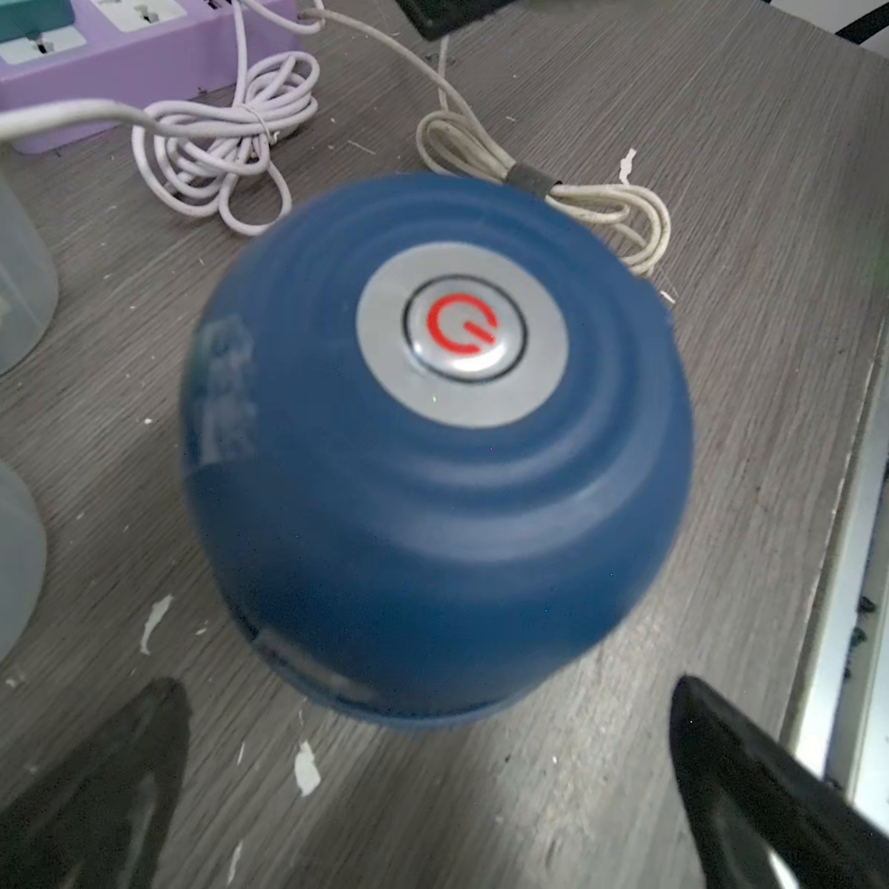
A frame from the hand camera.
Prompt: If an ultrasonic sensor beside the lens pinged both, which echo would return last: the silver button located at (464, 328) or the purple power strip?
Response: the purple power strip

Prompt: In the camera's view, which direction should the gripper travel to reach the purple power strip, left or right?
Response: left

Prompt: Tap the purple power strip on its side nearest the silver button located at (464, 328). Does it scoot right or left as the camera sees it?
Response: left

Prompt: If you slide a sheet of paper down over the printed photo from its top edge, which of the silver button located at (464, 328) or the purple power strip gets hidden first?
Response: the purple power strip

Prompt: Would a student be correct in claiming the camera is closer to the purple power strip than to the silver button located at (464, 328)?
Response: no

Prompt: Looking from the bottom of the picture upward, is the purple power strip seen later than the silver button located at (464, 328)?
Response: yes

